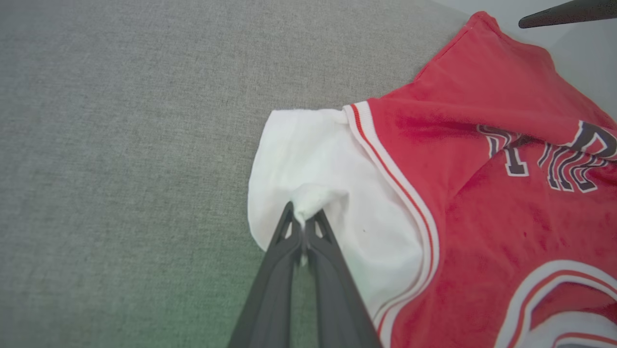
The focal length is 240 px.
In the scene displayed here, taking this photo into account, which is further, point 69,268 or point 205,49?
point 205,49

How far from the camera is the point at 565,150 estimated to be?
0.170 meters

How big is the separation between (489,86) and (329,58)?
0.439 feet

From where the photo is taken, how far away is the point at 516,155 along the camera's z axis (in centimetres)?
16.3

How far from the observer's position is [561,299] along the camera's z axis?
133 mm

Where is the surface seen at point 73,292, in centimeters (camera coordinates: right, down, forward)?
(-10.6, 5.4, 10.1)

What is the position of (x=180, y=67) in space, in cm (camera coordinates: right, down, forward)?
(-8.2, -6.9, 14.8)

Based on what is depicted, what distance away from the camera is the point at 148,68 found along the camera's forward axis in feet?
0.469

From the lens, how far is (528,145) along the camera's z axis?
0.549 feet

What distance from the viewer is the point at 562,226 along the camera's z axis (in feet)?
0.490

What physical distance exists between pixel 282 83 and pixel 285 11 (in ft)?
0.269

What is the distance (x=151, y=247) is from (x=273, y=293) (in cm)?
8.4

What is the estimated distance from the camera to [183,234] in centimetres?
11.7

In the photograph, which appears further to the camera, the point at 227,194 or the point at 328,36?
the point at 328,36

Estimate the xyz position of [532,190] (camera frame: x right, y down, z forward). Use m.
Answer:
(0.151, 0.011, 0.155)

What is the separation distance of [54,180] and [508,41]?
385mm

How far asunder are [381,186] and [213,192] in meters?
0.088

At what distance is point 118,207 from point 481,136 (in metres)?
0.219

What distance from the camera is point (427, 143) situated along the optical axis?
14.7 centimetres

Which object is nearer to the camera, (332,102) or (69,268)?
(69,268)

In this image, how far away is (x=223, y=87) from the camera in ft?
0.487
